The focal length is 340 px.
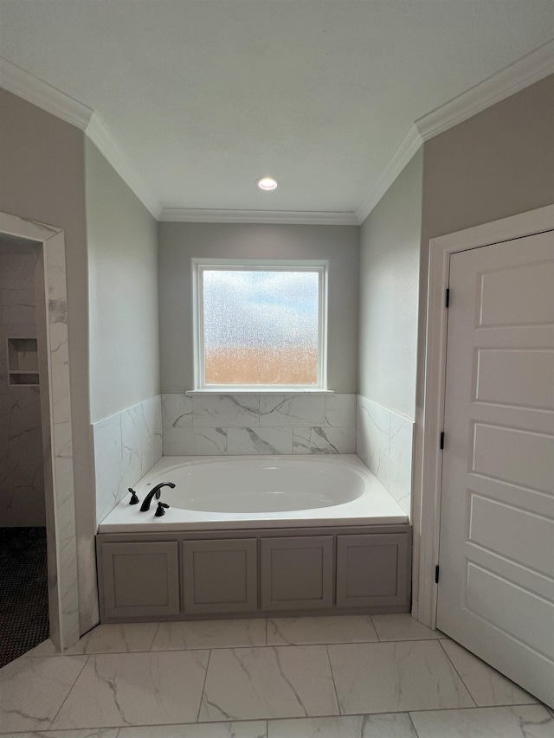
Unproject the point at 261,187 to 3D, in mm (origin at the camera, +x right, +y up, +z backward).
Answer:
(-104, 1247, -2338)

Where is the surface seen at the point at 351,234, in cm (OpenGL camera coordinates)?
(63, 113, -288)

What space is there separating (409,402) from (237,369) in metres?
1.57

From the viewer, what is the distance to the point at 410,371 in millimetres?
1912

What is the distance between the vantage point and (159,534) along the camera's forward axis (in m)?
1.85

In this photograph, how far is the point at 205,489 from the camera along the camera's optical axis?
2758 millimetres

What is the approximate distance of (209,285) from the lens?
2984 mm

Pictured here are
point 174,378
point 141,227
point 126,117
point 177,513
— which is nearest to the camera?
point 126,117

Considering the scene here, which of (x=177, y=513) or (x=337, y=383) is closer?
(x=177, y=513)

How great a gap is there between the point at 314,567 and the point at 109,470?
1.28m

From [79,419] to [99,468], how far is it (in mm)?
307

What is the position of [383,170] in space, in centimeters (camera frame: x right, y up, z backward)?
(66, 124, -212)

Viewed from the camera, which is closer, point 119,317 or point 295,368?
point 119,317

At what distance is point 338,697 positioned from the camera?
1.46 m

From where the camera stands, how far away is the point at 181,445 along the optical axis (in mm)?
2924

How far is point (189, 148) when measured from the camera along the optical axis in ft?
6.24

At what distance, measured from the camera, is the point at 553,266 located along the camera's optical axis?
136cm

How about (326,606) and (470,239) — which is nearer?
(470,239)

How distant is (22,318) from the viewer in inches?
106

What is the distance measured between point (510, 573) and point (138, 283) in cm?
266

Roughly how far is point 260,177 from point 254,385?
162 cm

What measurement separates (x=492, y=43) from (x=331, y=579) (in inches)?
99.5

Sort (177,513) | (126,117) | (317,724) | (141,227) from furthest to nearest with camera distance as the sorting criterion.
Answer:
(141,227) → (177,513) → (126,117) → (317,724)
